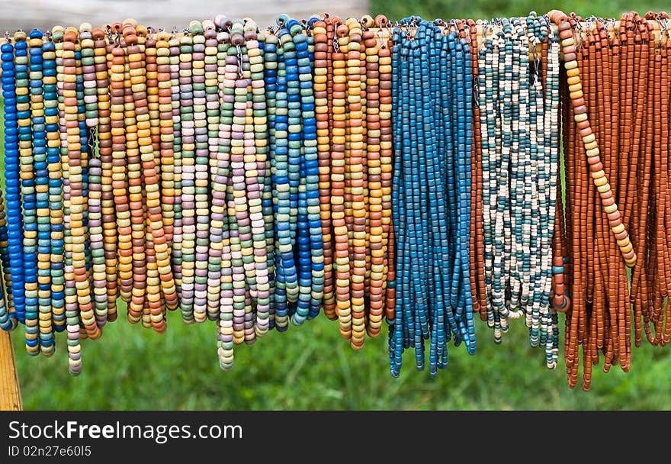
### length the beaded necklace seen at <585, 273> please
Use meters.
0.310

### Tell me the distance from the camera to the beaded necklace seen at <585, 273>. Use meters.
1.143

